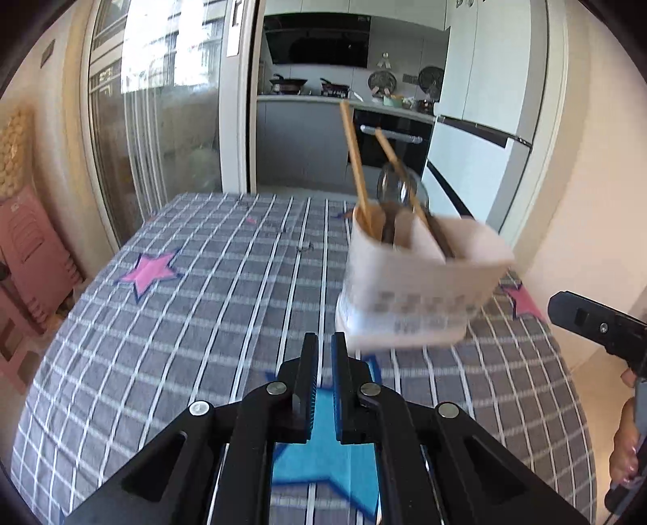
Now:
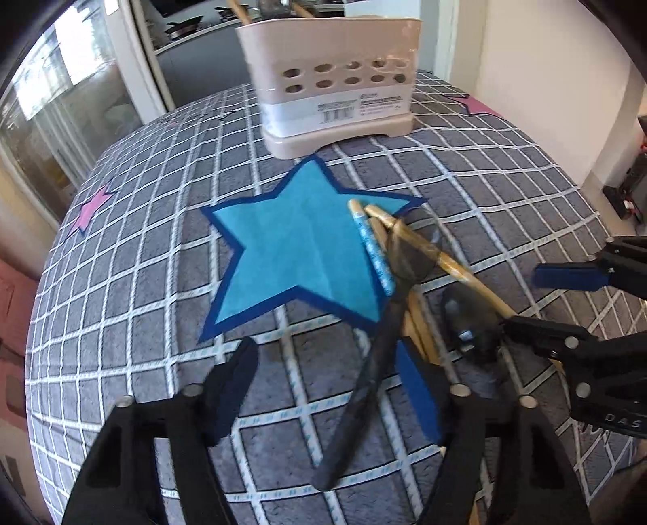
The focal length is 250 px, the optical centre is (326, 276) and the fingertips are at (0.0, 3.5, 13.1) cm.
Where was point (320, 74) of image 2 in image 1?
[408, 301]
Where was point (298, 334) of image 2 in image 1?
[319, 509]
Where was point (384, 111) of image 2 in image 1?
[445, 329]
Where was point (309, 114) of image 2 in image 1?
[385, 326]
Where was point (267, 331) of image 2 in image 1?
[299, 498]
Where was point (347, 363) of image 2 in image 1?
out of view
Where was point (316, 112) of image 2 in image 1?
[391, 326]
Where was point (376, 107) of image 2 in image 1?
[439, 328]
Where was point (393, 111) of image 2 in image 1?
[452, 329]
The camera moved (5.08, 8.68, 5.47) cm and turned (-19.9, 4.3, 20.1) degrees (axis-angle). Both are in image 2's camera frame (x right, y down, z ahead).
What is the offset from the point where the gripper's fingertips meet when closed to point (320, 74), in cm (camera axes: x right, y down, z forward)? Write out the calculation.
Match in image 1: (408, 301)
Lens distortion: too large to triangulate
Estimated depth ~ 14.7 cm
Right of the camera ~ -0.4 cm
Down from the camera ~ -15.7 cm
From the fingertips = (right, down, depth) - fingertips = (-0.4, -15.7, 14.7) - (0.0, 3.5, 13.1) = (-0.4, -19.2, 1.6) cm
Between the fingers? no
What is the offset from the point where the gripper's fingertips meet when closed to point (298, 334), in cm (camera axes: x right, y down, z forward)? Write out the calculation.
Match in image 1: (319, 509)
Lens distortion: too large to triangulate
Estimated depth ~ 13.0 cm
Right of the camera = (x - centre x) * depth / focal length = (298 - 326) * 13.0 / 250 = -1.5 cm
Down from the camera = (y - centre y) * depth / focal length = (334 - 276) * 13.0 / 250 = 3.0 cm
From the fingertips = (right, down, depth) - fingertips = (-1.5, 3.0, 13.0) - (0.0, 3.5, 13.1) = (-1.5, -0.5, -0.1) cm
Between the fingers? yes
